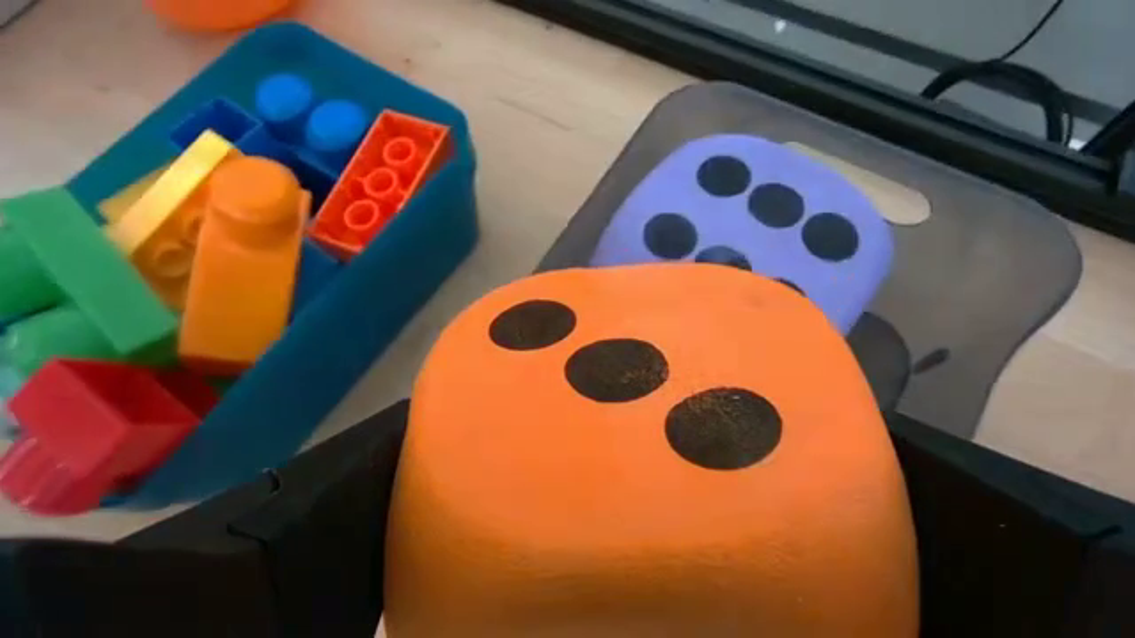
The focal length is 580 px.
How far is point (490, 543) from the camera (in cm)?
6.6
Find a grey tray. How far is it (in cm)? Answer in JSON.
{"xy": [994, 266], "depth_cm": 25.3}
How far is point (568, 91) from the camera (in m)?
0.31
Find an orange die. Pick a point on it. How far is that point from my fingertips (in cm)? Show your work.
Where the fingertips would meet: pixel (625, 420), depth: about 10.9 cm
Orange die: pixel (648, 470), depth: about 7.0 cm
Forward = object depth - fingertip depth = 7.0 - 10.9 = -3.9 cm
Right of the fingertips: about -0.1 cm
Down from the fingertips: about 0.0 cm
Distance = sqrt(forward^2 + right^2 + down^2) = sqrt((-3.9)^2 + (-0.1)^2 + 0.0^2) = 3.9 cm
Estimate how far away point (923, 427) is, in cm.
8.9
